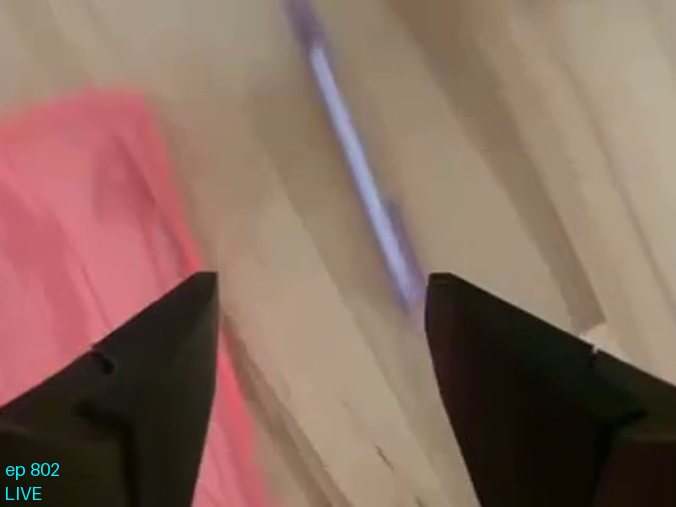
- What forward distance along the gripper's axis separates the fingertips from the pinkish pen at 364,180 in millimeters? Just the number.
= 131
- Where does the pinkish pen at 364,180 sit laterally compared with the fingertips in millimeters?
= right 26
